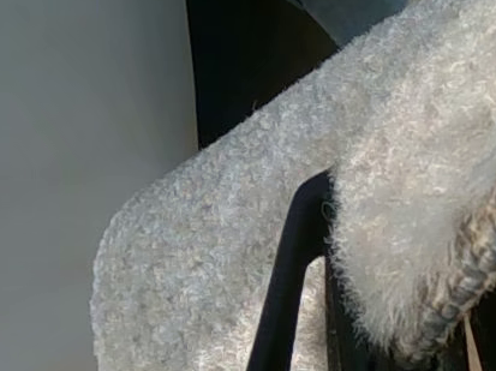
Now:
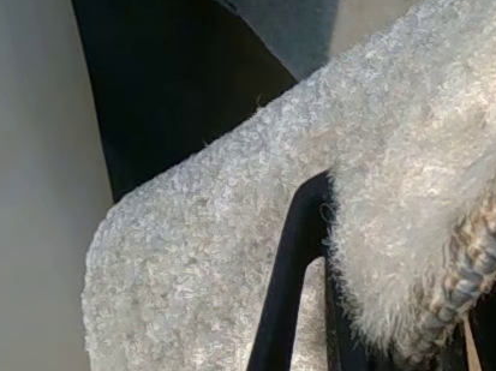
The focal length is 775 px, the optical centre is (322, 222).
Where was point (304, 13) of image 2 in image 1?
[374, 4]
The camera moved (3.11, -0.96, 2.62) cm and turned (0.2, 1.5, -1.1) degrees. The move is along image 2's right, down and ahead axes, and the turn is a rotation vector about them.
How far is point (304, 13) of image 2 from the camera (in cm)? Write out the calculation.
Same point in image 1: (374, 4)
Lens distortion: small
Without the rotation = (374, 4) rotated by (-0.2, -1.5, 1.1) degrees = (358, 8)
Shift in x = 358 - 304 = 54 px
Pixels from centre = 358 - 322 = 36 px
Depth = (focal length * move right - pixels from centre * move ahead) / shift = (775 * 3.11 - 36 * 2.62) / 54 = (2410.25 - 94.32) / 54 = 2315.93 / 54 = 42.9 cm
